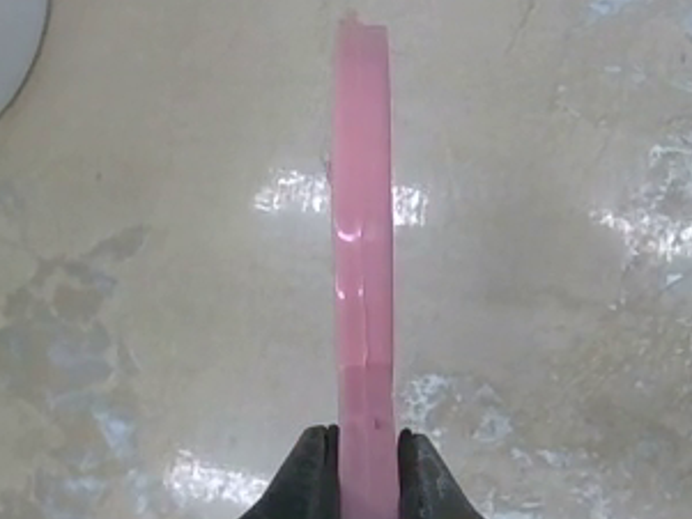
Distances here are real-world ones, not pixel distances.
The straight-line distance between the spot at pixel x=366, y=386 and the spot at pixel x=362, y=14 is 303 mm.
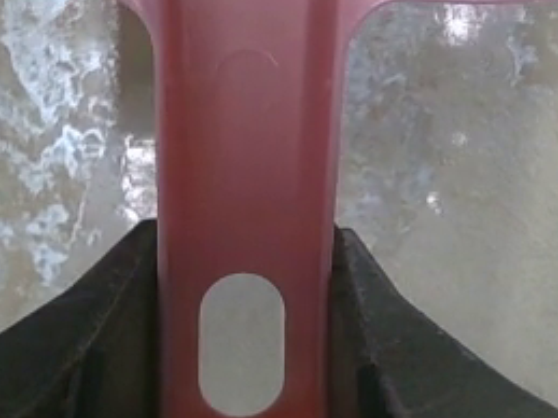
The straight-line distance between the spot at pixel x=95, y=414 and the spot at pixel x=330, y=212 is 52 mm.
